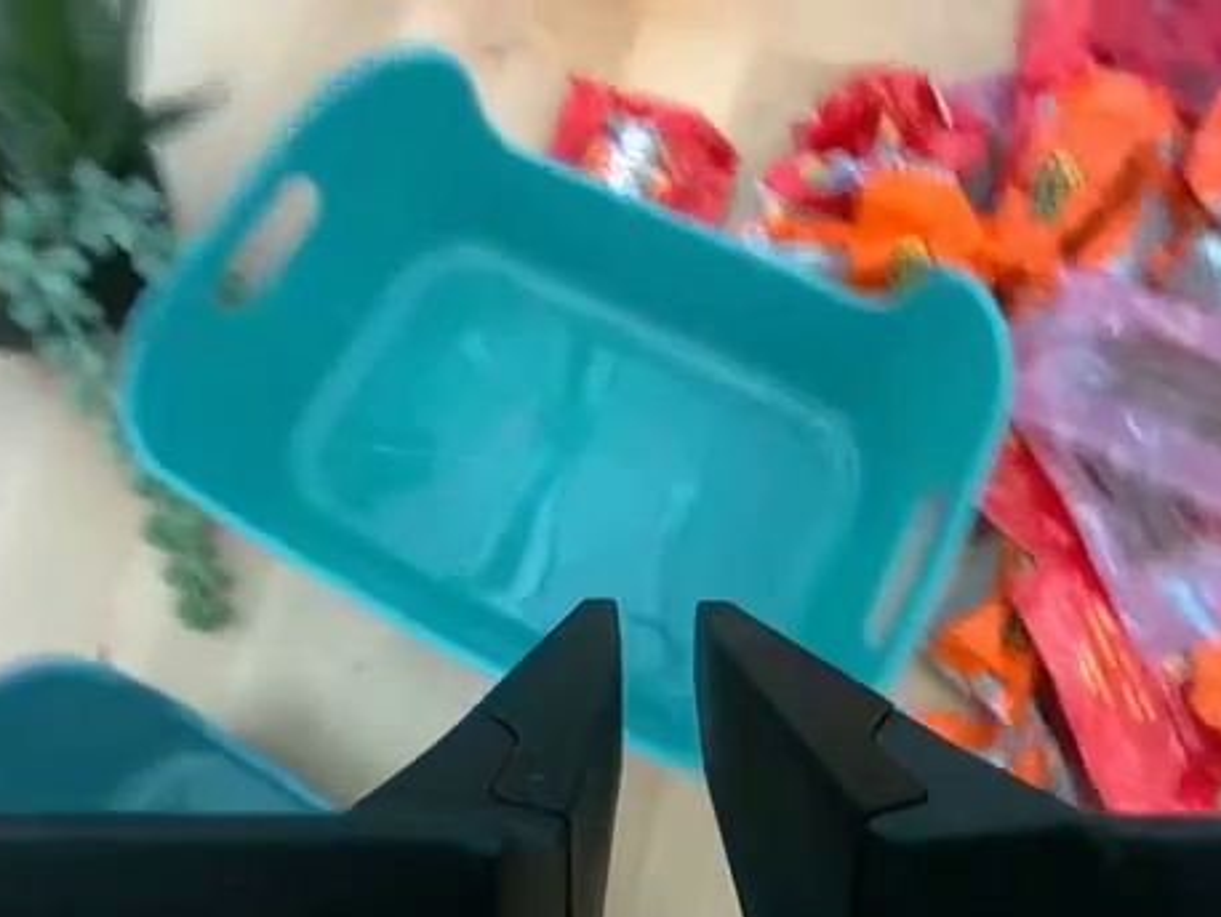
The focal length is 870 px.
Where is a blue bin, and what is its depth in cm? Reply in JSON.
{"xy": [529, 409], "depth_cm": 29.4}
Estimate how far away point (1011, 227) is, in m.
0.287
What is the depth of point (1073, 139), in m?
0.286
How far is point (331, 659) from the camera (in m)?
0.274
